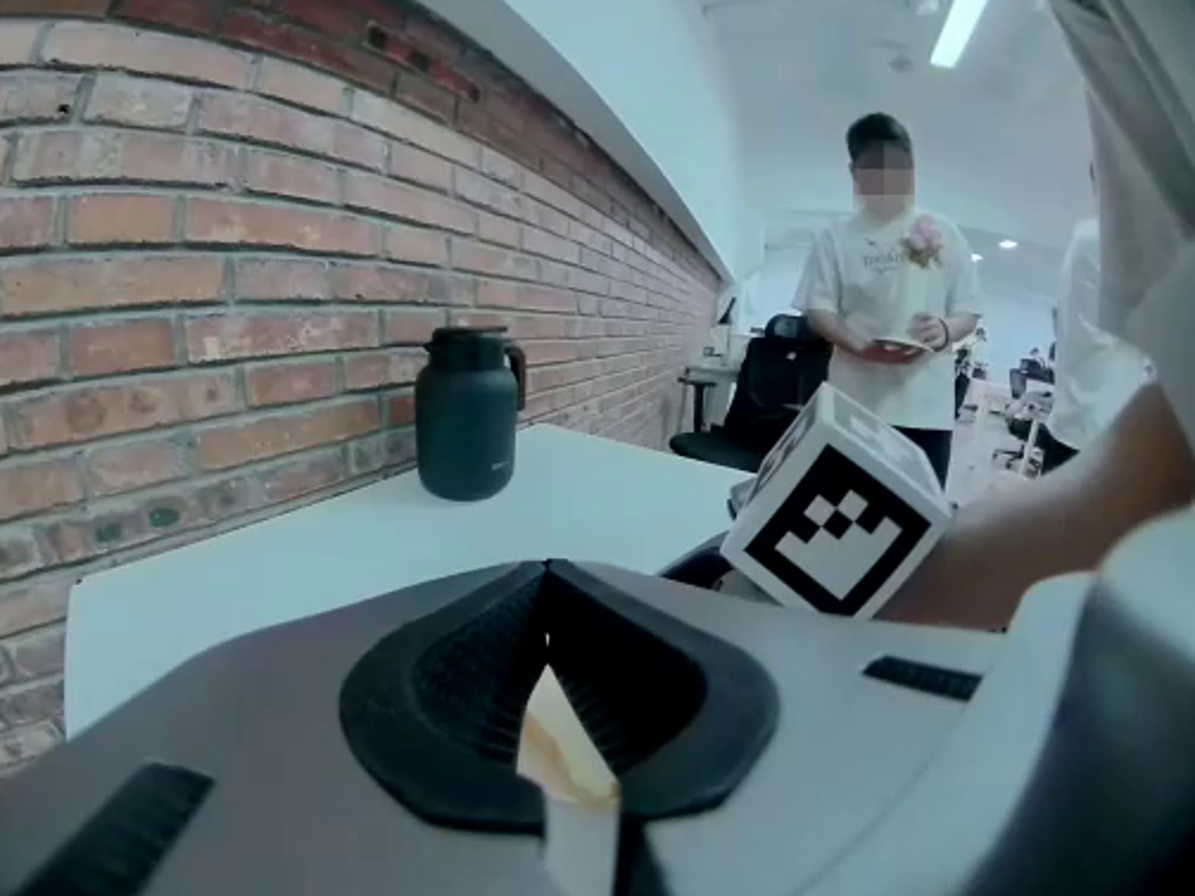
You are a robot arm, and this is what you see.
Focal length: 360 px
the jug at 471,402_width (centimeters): 12.4
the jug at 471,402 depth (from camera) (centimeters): 41.5
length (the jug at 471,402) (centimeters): 21.2
